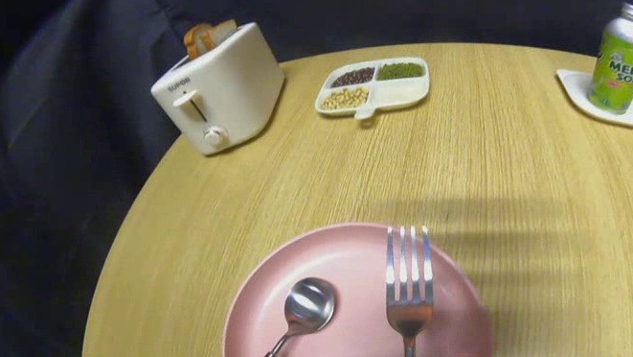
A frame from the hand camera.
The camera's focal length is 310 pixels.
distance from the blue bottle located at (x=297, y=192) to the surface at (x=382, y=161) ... blue bottle not visible
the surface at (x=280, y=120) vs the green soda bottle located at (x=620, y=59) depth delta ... 26.0 centimetres
